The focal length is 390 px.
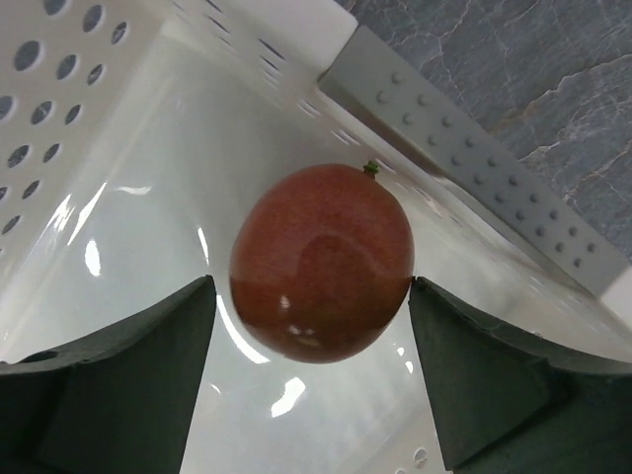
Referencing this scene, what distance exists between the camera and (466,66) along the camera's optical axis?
0.148 metres

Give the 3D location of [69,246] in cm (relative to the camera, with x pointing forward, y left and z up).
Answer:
(15.3, 9.9, -0.3)

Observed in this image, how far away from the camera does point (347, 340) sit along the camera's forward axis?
0.125 meters

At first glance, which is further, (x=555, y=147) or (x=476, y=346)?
(x=555, y=147)

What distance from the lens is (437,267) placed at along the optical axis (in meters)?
0.168

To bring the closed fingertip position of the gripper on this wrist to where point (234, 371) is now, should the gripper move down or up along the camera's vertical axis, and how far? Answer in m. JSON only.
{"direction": "down", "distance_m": 0.045}

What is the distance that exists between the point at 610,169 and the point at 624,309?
10.5 cm

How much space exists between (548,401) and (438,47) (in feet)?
0.427

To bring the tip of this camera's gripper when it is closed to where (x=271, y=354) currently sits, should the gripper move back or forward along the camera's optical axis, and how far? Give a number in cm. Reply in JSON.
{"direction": "forward", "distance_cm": 2.7}

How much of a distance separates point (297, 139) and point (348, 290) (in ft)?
0.206

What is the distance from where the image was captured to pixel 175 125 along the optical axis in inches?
5.59

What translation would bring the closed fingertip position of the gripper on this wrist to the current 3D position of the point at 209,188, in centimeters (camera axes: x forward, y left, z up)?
(0.1, 4.0, 3.6)

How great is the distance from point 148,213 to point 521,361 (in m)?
0.136

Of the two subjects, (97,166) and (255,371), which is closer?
(97,166)

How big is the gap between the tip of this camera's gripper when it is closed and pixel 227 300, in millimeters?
41

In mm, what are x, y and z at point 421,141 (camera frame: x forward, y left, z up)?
(77, -21, 19)

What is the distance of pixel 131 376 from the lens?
82mm

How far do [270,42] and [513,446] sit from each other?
0.299ft

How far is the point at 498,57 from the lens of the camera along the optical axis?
148 millimetres

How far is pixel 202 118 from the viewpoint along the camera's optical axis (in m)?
0.142

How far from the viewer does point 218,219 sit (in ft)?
0.509

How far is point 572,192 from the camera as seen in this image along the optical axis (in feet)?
0.551

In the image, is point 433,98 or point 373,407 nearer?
point 433,98

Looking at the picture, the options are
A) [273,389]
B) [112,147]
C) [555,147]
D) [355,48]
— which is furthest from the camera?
[273,389]

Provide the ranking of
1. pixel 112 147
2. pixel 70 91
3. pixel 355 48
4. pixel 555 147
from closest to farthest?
1. pixel 355 48
2. pixel 70 91
3. pixel 112 147
4. pixel 555 147

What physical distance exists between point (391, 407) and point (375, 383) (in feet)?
0.053

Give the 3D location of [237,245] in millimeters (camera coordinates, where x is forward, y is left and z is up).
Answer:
(131, 27, -2)
